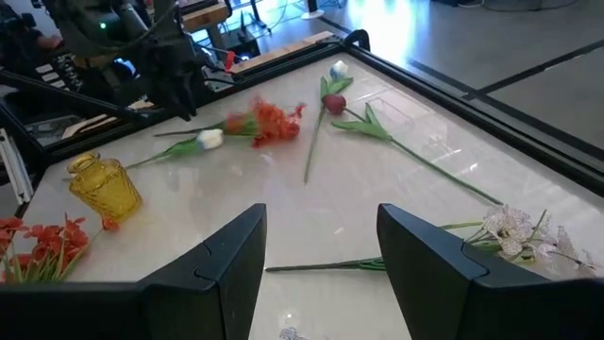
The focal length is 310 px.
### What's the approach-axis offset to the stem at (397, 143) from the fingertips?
30.3 cm.

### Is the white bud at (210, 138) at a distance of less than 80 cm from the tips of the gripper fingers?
Yes.

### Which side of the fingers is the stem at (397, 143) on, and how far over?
11.8 cm right.

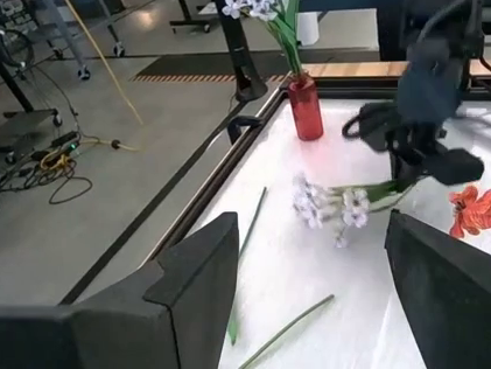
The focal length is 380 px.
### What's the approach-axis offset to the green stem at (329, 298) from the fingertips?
28.1 cm.

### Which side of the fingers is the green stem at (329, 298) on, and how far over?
5.0 cm right.

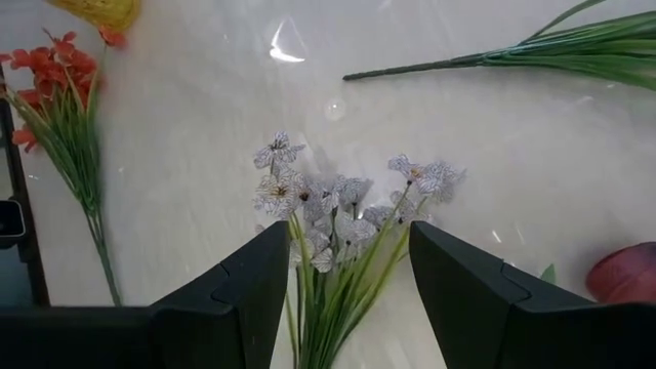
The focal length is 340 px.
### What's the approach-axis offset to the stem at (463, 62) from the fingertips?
16.5 cm.

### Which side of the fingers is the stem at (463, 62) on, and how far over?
9.0 cm right.

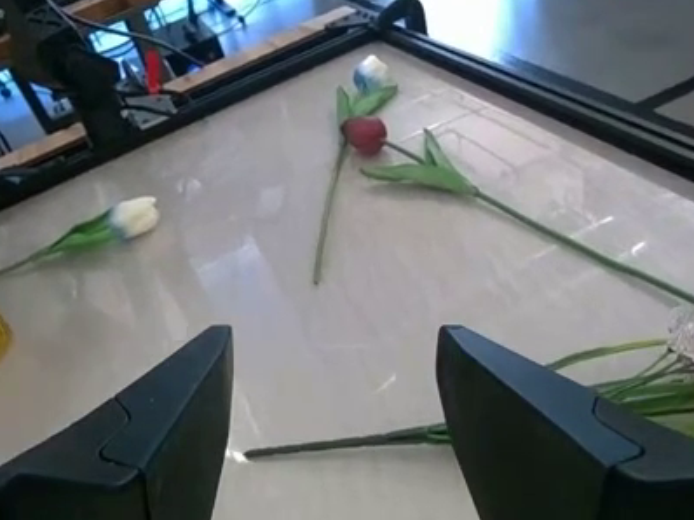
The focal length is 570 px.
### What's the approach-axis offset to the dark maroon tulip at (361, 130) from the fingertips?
39.4 cm.

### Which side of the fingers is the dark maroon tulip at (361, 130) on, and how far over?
4.4 cm right.

